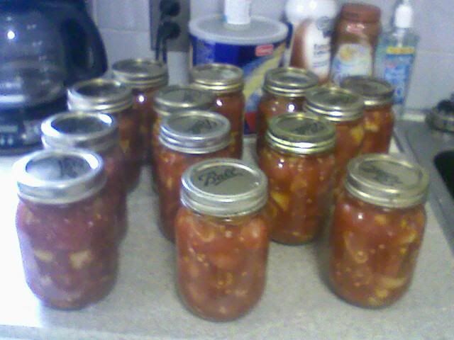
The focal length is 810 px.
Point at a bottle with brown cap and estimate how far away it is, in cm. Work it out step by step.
Pixel: (355, 40)
Edge pixels: (338, 83), (364, 3)
Apparent size = √((364 - 338)² + (83 - 3)²) = 84 px
True size ≈ 10.7 cm
Distance = focal length × true size / apparent size = 810 × 10.7 / 84 = 103.2 cm
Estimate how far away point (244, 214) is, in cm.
67.1
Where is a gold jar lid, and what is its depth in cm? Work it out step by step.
Pixel: (386, 180)
Edge pixels: (347, 173), (428, 188)
Apparent size = √((428 - 347)² + (188 - 173)²) = 82 px
True size ≈ 7.2 cm
Distance = focal length × true size / apparent size = 810 × 7.2 / 82 = 71.1 cm
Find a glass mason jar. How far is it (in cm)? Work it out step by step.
Pixel: (222, 238)
Edge pixels: (219, 320), (225, 159)
Apparent size = √((225 - 219)² + (320 - 159)²) = 161 px
True size ≈ 13.8 cm
Distance = focal length × true size / apparent size = 810 × 13.8 / 161 = 69.4 cm
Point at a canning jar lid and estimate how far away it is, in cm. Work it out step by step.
Pixel: (59, 176)
Edge pixels: (16, 178), (104, 172)
Apparent size = √((104 - 16)² + (178 - 172)²) = 88 px
True size ≈ 7.4 cm
Distance = focal length × true size / apparent size = 810 × 7.4 / 88 = 68.1 cm
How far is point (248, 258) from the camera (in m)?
0.688
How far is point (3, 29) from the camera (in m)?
0.932
